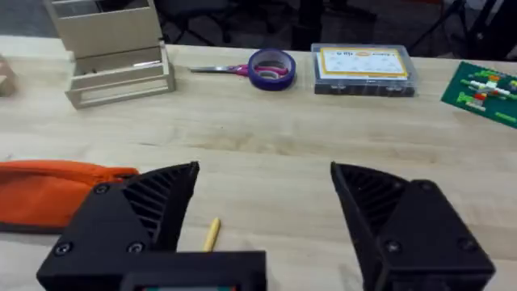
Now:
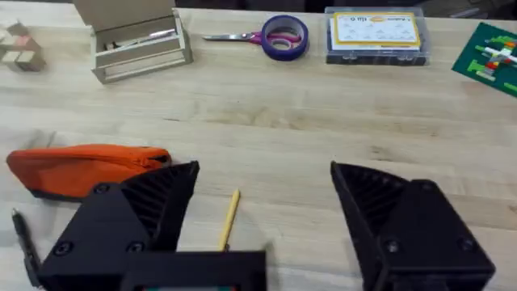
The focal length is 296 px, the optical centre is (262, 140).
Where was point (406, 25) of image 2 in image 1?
[392, 59]
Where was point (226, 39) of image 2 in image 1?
[212, 70]
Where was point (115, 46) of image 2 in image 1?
[94, 72]
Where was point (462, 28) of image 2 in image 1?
[445, 66]
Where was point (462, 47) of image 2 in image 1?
[448, 81]
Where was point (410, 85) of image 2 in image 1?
[402, 114]
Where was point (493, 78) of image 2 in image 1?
[484, 108]
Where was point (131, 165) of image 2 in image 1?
[91, 182]
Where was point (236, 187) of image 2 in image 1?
[216, 216]
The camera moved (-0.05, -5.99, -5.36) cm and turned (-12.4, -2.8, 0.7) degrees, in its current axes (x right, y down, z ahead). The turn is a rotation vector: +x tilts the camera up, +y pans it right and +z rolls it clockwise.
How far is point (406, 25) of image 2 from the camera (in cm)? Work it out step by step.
Same point in image 1: (392, 59)
Lens distortion: small
Corrected for the turn = (392, 59) rotated by (12.4, 2.8, -0.7) degrees = (421, -20)
Disparity in y = -20 − 25 = -45 px
Pixels from centre = -20 − 140 = -160 px
Depth = (focal length × move down − pixels from centre × move ahead) ÷ disparity = (296 × (-5.99) − (-160) × (-5.36)) ÷ (-45) = (-1773.04 − 857.6) ÷ (-45) = -2630.64 ÷ (-45) = 58.5 cm
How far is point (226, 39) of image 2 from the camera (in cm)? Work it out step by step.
Same point in image 1: (212, 70)
Lens distortion: small
Corrected for the turn = (212, 70) rotated by (12.4, 2.8, -0.7) degrees = (222, -1)
Disparity in y = -1 − 39 = -40 px
Pixels from centre = -1 − 140 = -141 px
Depth = (focal length × move down − pixels from centre × move ahead) ÷ disparity = (296 × (-5.99) − (-141) × (-5.36)) ÷ (-40) = (-1773.04 − 755.76) ÷ (-40) = -2528.8 ÷ (-40) = 63.2 cm
